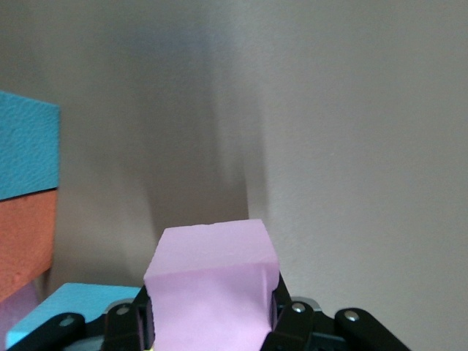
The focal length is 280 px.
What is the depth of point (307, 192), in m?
0.221
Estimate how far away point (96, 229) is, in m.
0.213
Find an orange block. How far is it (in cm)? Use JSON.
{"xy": [28, 215], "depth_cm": 18.0}
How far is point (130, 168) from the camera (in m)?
0.212
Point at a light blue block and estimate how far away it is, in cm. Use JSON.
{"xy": [28, 121], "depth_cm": 17.3}
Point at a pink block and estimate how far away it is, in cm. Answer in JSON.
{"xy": [212, 276], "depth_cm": 12.0}
